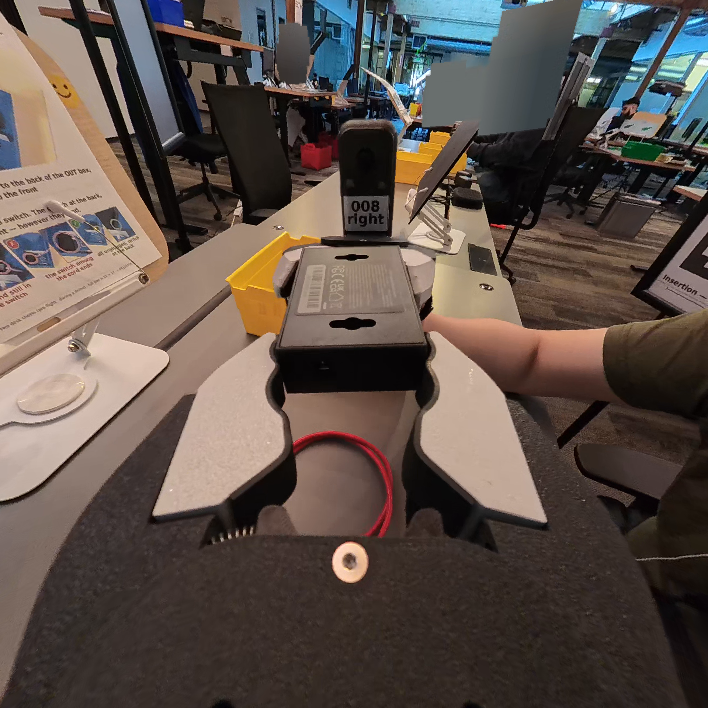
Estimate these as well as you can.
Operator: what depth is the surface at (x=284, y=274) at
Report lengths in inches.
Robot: That's 6.1in.
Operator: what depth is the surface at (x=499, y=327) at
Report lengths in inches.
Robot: That's 16.8in.
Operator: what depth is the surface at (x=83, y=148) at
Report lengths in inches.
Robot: That's 11.9in.
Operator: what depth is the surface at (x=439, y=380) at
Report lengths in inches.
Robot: That's 3.8in.
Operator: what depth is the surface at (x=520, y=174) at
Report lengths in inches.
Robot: That's 69.4in.
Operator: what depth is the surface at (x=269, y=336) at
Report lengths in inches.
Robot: That's 4.7in.
